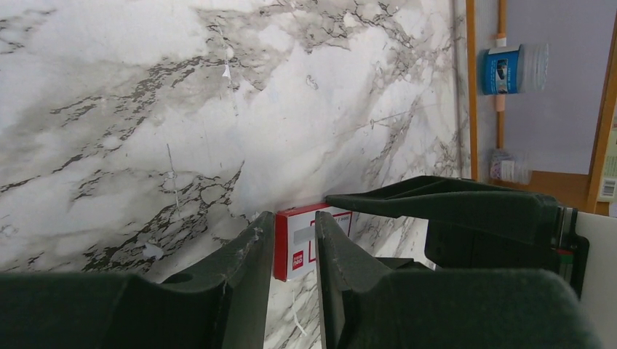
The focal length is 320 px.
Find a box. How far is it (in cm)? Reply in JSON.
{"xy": [294, 222], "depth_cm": 18.1}
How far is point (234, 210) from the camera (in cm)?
16.0
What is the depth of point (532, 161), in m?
0.53
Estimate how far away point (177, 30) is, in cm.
12.8
